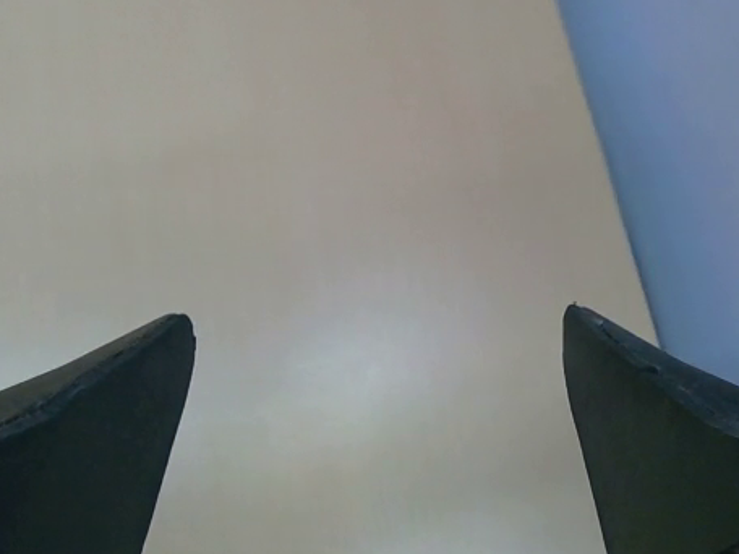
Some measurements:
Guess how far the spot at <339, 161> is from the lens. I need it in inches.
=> It's about 15.2 inches away.
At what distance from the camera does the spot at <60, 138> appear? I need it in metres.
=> Close to 0.371 metres.
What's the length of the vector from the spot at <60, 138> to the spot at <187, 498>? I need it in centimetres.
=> My estimate is 21.3 centimetres.
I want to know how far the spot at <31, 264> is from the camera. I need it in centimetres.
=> It's 35.4 centimetres away.
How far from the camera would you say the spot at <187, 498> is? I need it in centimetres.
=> About 33.5 centimetres from the camera.
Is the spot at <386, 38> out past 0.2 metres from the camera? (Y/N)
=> Y
